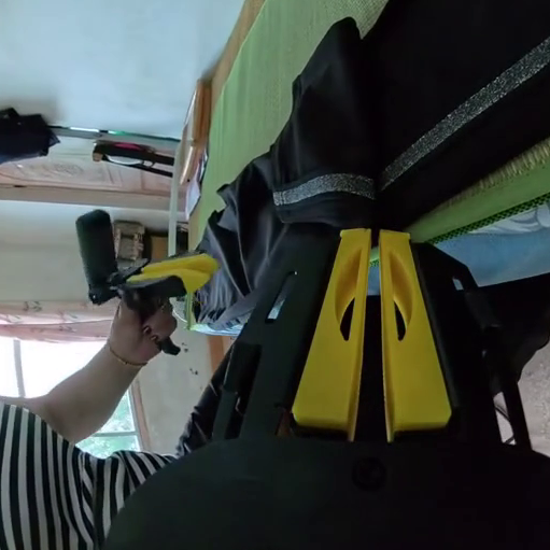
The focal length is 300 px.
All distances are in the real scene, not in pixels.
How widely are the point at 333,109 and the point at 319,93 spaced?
0.036 meters

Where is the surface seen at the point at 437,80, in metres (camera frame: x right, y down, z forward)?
(0.138, -0.179, 0.210)

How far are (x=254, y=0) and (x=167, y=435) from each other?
4.929 meters

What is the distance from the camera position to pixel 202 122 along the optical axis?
147.6 centimetres

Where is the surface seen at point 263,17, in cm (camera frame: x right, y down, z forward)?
(-10.4, -81.6, 78.3)

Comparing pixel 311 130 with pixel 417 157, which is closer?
pixel 417 157

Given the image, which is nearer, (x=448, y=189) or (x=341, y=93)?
(x=448, y=189)

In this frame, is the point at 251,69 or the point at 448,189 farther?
the point at 251,69

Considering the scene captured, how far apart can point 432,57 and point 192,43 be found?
5.198ft

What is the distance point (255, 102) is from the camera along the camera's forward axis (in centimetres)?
73.6

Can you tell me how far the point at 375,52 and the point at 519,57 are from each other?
0.196 meters

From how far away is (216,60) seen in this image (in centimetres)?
143.5

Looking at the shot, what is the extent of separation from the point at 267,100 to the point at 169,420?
4.663 metres

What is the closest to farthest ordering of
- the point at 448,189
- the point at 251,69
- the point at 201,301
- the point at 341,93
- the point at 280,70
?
the point at 448,189 < the point at 341,93 < the point at 280,70 < the point at 251,69 < the point at 201,301

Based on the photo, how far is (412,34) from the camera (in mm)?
229

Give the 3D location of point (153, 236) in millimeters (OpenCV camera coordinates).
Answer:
(-1560, -448, 3796)

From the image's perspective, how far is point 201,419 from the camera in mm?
712

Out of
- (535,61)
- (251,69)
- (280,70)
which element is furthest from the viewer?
(251,69)

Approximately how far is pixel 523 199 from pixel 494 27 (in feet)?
0.497

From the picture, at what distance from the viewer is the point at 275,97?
0.606m

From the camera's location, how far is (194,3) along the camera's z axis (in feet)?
3.496

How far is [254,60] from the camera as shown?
2.644ft

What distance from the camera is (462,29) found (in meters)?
0.174
